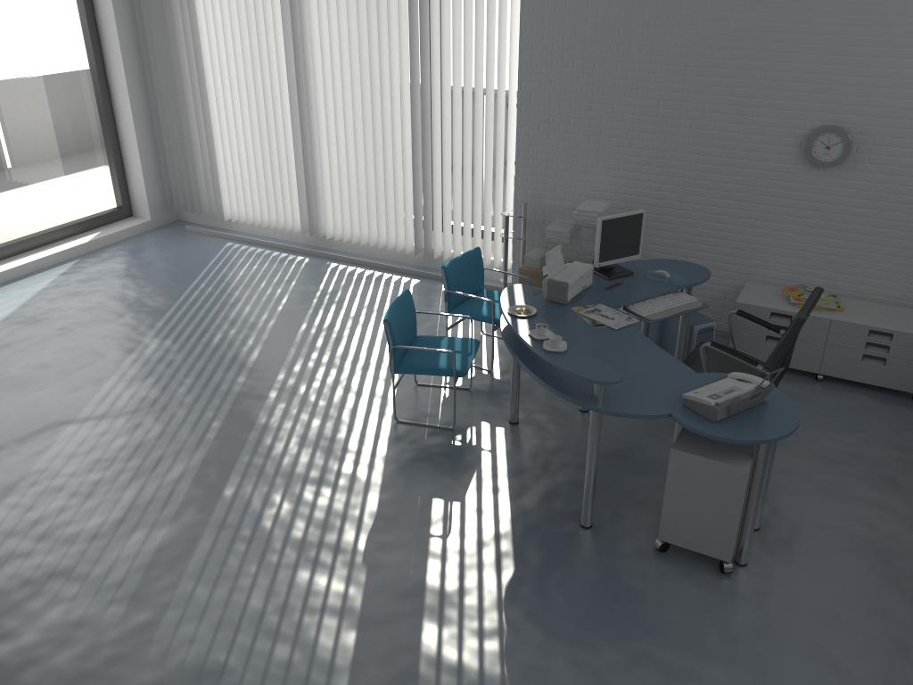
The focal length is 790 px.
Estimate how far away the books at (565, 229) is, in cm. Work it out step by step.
Edge pixels: (545, 228), (579, 229)
Actual span ~ 26.5 cm
Span in the image = sqrt((579 - 545)**2 + (229 - 228)**2) = 34 px
Distance from the camera = focal length * actual span / span in the image = 790 * 26.5 / 34 = 615.7 cm
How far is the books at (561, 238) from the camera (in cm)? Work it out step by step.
Edge pixels: (546, 232), (577, 236)
Actual span ~ 24.4 cm
Span in the image = sqrt((577 - 546)**2 + (236 - 232)**2) = 31 px
Distance from the camera = focal length * actual span / span in the image = 790 * 24.4 / 31 = 621.8 cm
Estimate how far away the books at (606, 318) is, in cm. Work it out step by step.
Edge pixels: (575, 311), (637, 322)
Actual span ~ 36.6 cm
Span in the image = sqrt((637 - 575)**2 + (322 - 311)**2) = 63 px
Distance from the camera = focal length * actual span / span in the image = 790 * 36.6 / 63 = 459.0 cm
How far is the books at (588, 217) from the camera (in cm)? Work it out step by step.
Edge pixels: (573, 211), (604, 215)
Actual span ~ 23.6 cm
Span in the image = sqrt((604 - 573)**2 + (215 - 211)**2) = 31 px
Distance from the camera = focal length * actual span / span in the image = 790 * 23.6 / 31 = 601.4 cm
